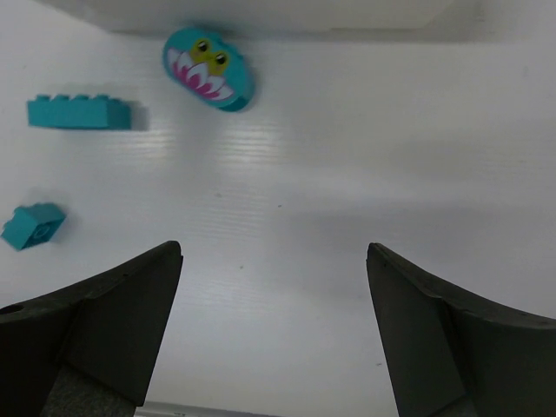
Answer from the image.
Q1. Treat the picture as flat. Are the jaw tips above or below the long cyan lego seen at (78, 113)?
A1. Below

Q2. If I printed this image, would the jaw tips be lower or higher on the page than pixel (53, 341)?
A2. Higher

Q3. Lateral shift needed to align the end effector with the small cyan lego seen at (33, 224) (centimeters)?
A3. Left by 19.2 centimetres

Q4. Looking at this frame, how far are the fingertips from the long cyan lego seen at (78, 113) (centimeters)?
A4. 19.5 centimetres

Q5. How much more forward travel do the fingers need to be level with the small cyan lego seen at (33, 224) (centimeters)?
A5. 7.6 centimetres

